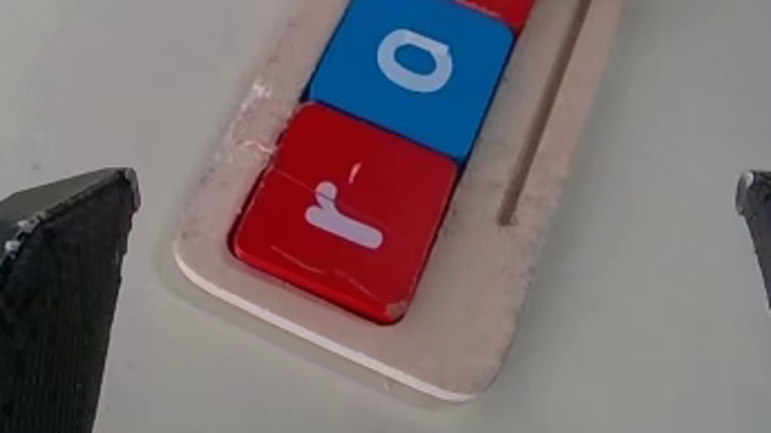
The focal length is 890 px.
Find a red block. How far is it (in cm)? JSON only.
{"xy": [347, 206], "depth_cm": 15.3}
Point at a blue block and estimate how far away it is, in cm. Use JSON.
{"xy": [412, 65], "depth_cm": 16.6}
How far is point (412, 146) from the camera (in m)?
0.159
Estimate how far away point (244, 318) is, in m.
0.147
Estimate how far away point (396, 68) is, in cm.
16.5
